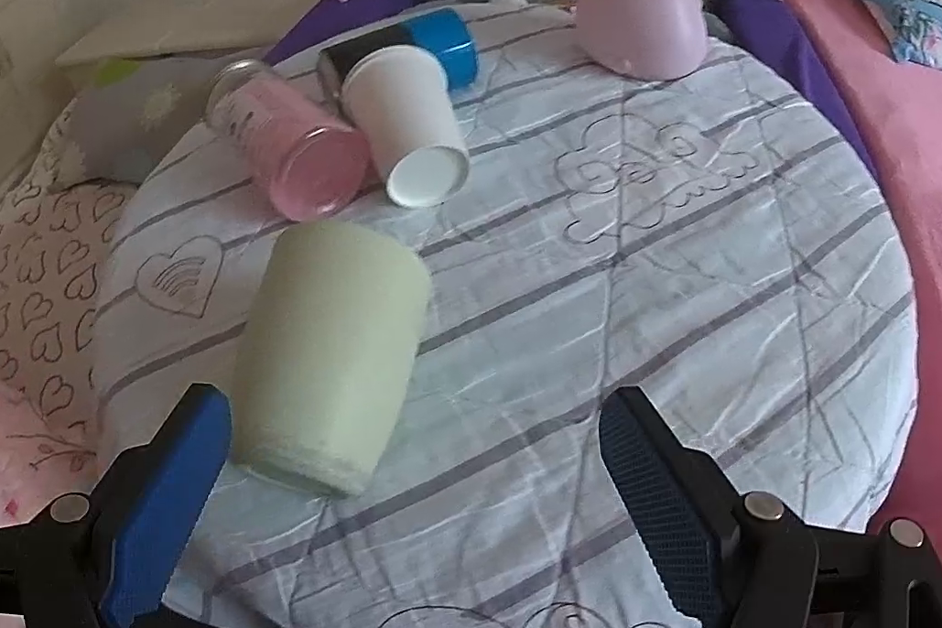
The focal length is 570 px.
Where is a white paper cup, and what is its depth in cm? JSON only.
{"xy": [395, 92], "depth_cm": 34.3}
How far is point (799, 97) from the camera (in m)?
0.39
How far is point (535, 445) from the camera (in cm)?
23.3
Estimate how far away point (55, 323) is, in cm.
91.7
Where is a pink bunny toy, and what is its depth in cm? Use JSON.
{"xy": [639, 9], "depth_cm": 38.3}
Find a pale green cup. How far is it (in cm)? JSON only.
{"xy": [333, 331], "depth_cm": 21.6}
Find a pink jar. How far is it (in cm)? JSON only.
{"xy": [308, 158], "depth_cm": 32.4}
